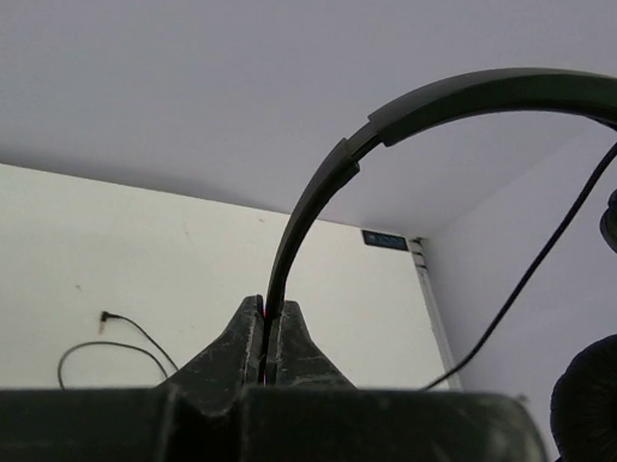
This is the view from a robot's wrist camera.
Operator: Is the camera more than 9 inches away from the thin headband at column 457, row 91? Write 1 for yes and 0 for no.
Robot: 0
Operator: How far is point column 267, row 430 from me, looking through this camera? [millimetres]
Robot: approximately 33 millimetres
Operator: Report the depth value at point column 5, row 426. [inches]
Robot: approximately 1.2 inches
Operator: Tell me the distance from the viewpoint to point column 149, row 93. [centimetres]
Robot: approximately 55.9 centimetres
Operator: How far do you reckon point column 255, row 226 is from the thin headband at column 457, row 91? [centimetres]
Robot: approximately 67.0 centimetres
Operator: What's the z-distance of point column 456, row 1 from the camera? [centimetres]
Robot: approximately 52.4 centimetres
